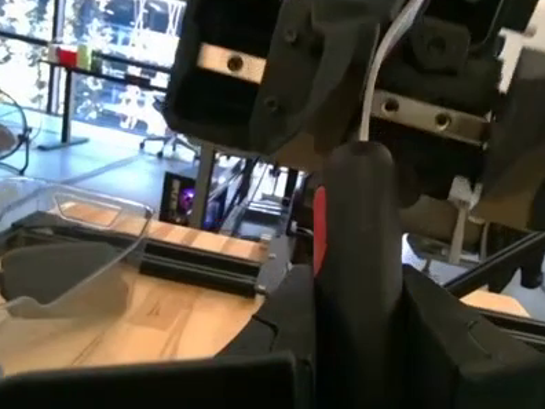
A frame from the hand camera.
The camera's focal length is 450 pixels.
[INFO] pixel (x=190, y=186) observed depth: 238 cm
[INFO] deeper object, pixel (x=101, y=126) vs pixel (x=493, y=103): pixel (x=101, y=126)
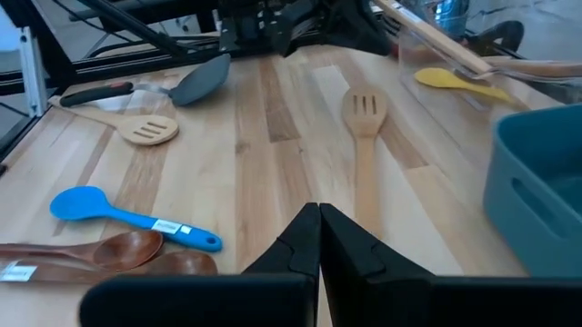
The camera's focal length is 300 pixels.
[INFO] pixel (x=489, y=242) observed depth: 24 cm
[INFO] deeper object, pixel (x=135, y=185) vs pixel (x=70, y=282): pixel (x=135, y=185)
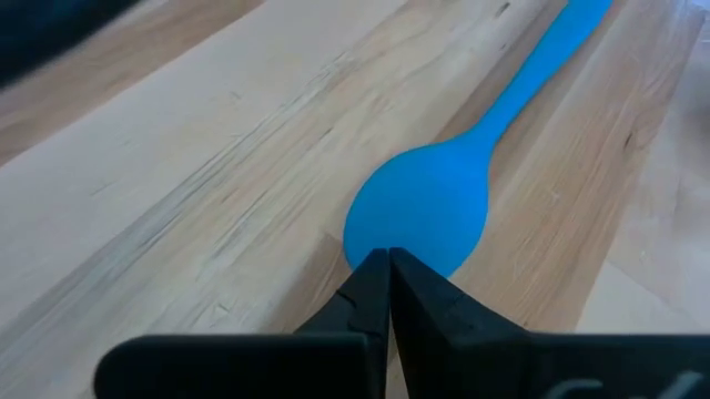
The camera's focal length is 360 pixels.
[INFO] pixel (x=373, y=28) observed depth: 16 cm
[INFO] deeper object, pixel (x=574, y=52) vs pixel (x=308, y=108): pixel (x=574, y=52)
